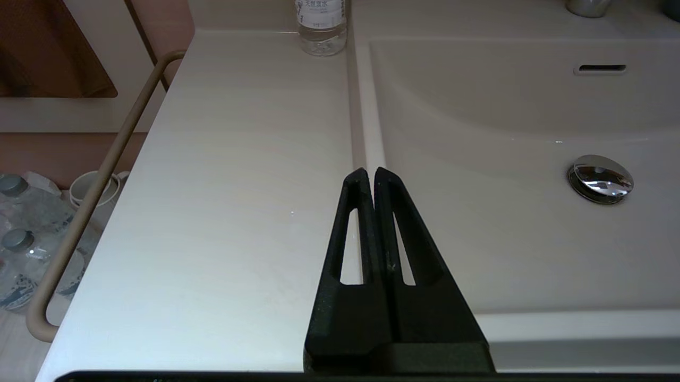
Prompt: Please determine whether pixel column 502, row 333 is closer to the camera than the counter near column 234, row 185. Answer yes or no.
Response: Yes

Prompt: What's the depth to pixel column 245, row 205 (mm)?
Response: 319

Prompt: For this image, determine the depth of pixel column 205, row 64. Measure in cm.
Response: 46.6

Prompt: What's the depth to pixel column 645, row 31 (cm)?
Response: 42.6

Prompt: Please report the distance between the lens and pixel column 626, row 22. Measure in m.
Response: 0.440

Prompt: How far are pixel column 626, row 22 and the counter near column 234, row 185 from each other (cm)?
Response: 53.2

